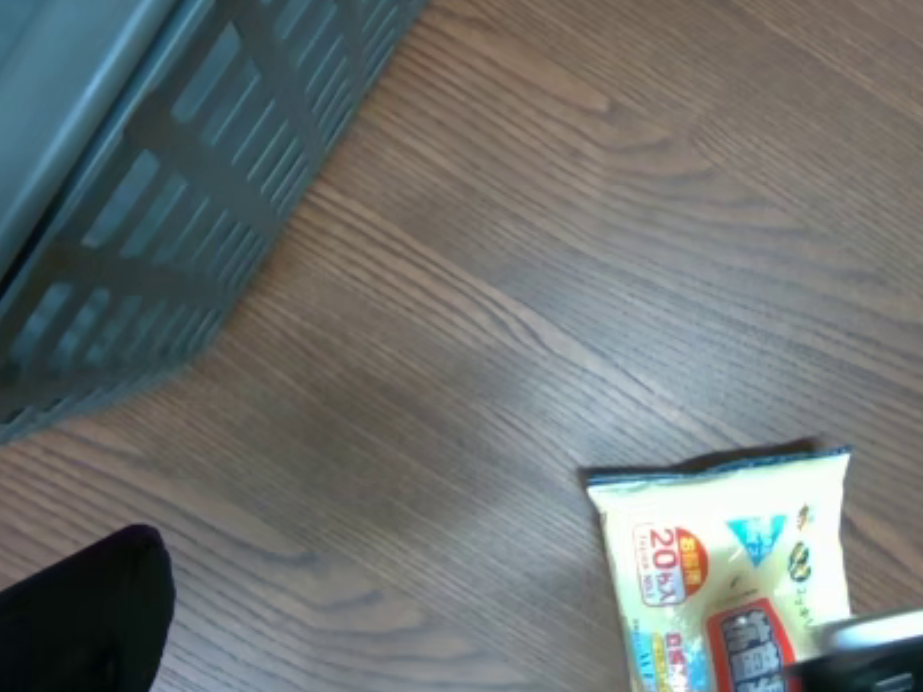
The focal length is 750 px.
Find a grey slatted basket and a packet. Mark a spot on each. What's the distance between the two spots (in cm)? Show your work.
Grey slatted basket: at (65, 168), depth ≈ 13.5 cm
Packet: at (724, 557), depth ≈ 38.9 cm
Offset across the image ≈ 23.9 cm
Depth offset = 38.9 − 13.5 = 25.4 cm
Total distance = √(offset across the image² + depth offset²) = √(23.9² + 25.4²) = 34.9 cm
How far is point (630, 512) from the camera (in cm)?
38.5
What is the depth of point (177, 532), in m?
0.365
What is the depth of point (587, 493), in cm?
39.0
